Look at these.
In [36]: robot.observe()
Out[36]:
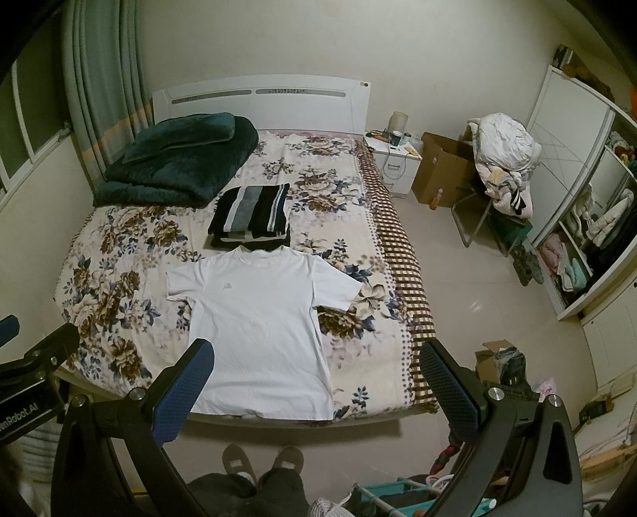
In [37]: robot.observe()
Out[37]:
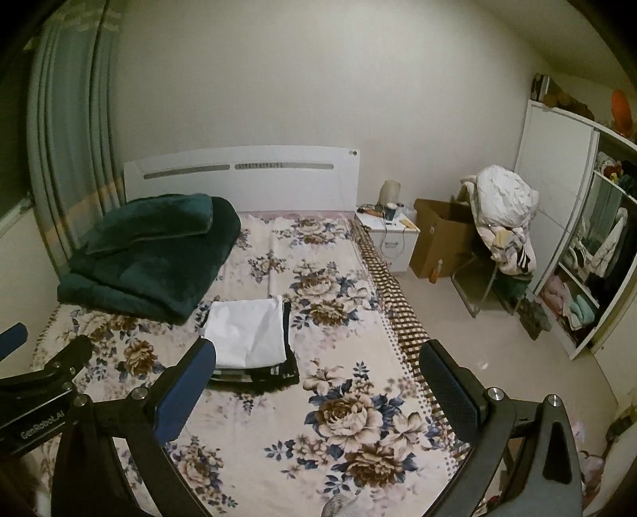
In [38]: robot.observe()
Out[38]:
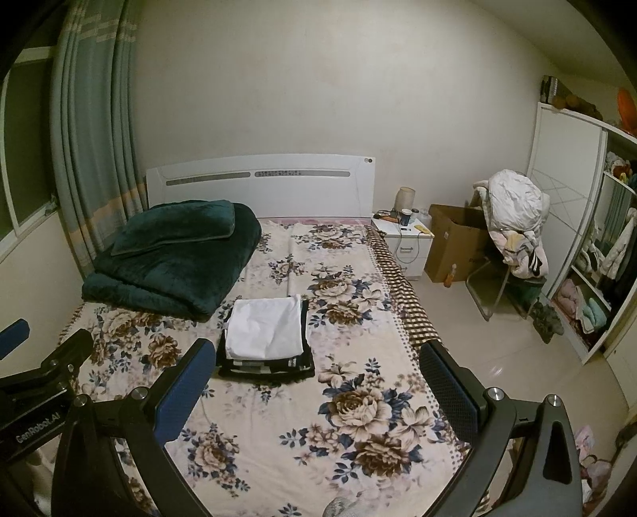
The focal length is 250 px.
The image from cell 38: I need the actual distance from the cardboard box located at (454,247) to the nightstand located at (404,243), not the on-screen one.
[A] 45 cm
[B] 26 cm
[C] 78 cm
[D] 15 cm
[A] 45 cm
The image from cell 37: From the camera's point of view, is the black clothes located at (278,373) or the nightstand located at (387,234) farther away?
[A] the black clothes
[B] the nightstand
[B] the nightstand
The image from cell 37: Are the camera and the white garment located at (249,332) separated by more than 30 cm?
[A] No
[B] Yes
[B] Yes
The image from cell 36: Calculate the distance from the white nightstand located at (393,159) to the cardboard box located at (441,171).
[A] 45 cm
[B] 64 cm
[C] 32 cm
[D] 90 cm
[A] 45 cm
